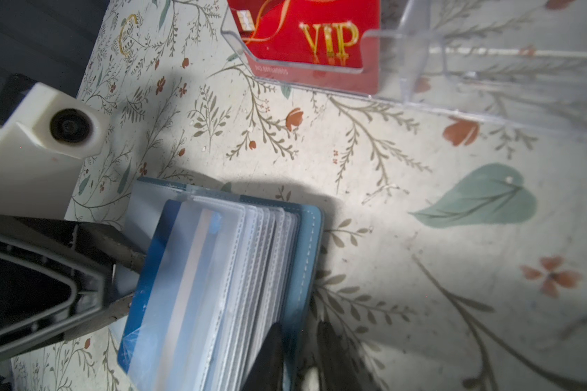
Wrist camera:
The range from the camera to the holder at (308,245) is 10 cm.
In the wrist camera view, aligning the jaws with the holder at (308,245) takes a move of 0 cm to the right and 3 cm up.
